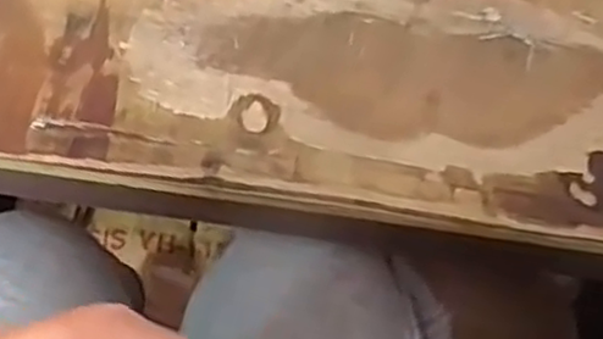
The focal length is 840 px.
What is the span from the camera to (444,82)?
0.454 metres

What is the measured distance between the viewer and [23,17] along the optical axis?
44.9 cm

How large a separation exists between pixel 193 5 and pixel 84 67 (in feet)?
0.231

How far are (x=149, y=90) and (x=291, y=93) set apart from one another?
0.074 metres

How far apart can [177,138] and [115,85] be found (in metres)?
0.046

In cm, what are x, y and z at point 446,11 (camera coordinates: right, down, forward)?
(7.7, -8.6, 47.3)

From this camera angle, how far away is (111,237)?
1.132 meters

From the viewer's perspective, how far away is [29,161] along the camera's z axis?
1.354 feet

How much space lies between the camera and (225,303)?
491mm

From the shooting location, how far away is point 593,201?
16.77 inches

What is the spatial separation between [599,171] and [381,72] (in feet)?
0.385

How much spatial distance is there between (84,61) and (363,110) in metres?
0.150

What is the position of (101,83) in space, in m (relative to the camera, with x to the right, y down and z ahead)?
(-0.106, -0.046, 0.435)

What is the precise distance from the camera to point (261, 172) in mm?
421

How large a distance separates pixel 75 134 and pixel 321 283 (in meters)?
0.153

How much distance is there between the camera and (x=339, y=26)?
46.6cm

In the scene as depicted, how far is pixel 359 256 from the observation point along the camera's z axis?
473mm

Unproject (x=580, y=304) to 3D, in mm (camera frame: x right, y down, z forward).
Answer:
(335, 165, 1073)
